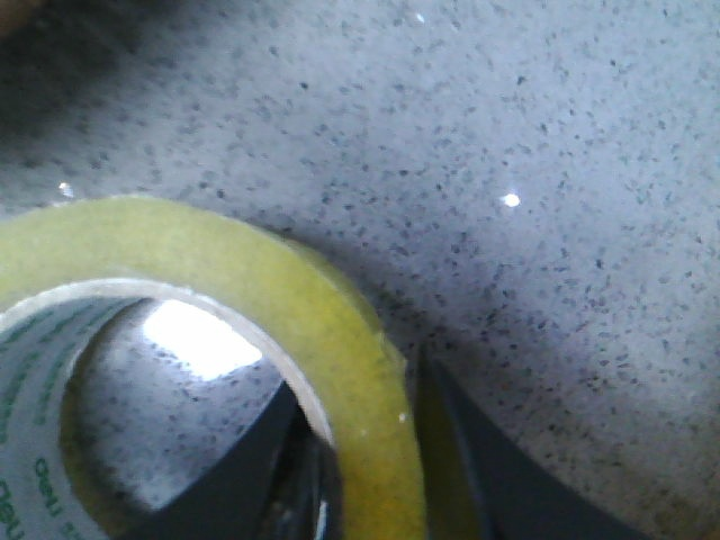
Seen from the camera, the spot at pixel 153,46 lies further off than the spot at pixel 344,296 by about 67 millimeters.
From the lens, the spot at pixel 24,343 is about 110 millimeters away.
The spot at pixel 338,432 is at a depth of 94 millimeters.
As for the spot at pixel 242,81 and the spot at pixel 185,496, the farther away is the spot at pixel 242,81.
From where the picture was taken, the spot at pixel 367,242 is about 167 millimeters away.
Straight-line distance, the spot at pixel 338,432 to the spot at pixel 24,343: 65 millimeters.
